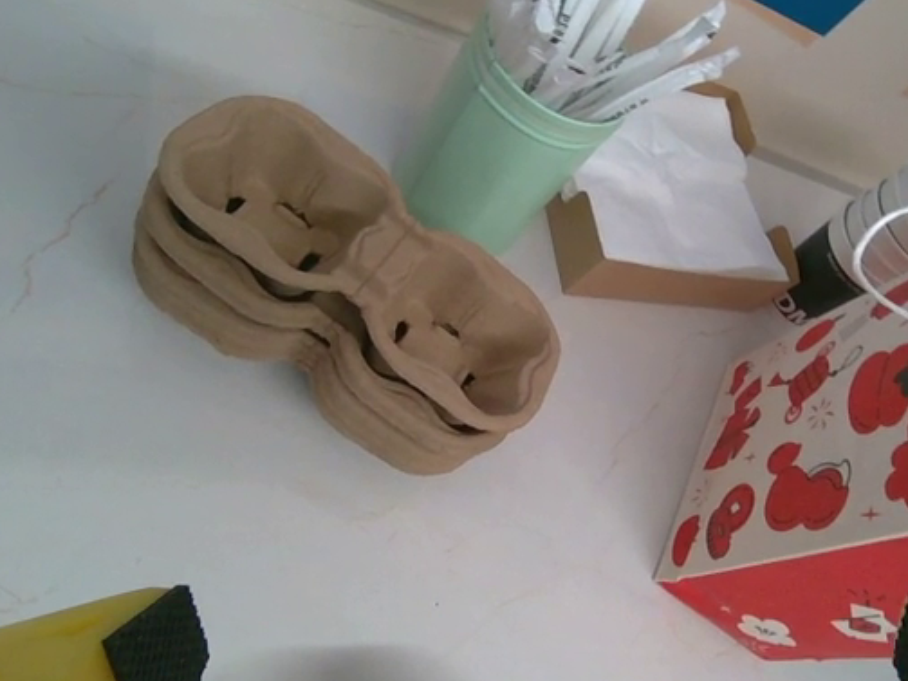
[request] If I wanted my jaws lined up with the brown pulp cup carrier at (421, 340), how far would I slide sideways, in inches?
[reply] 2.6 inches left, roughly.
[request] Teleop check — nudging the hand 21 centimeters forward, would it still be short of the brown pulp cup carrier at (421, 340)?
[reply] yes
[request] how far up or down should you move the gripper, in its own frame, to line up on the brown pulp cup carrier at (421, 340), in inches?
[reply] Move 3.6 inches down.
